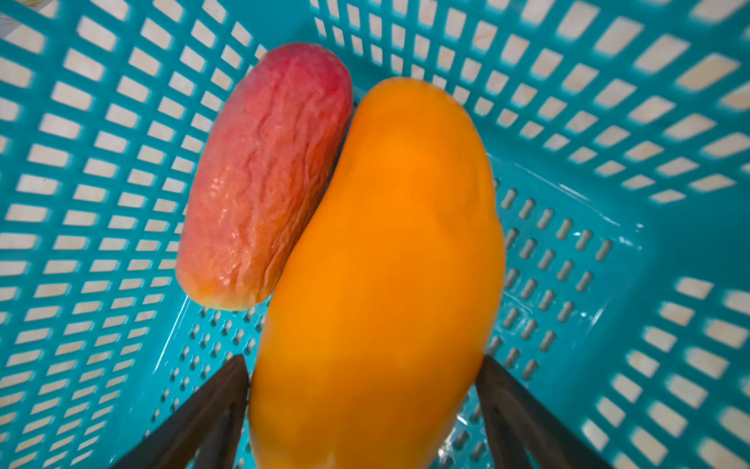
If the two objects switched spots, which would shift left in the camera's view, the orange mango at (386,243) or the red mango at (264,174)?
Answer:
the orange mango
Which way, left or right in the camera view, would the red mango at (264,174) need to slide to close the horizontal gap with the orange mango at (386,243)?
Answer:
right
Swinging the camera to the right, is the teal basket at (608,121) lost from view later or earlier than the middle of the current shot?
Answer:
later
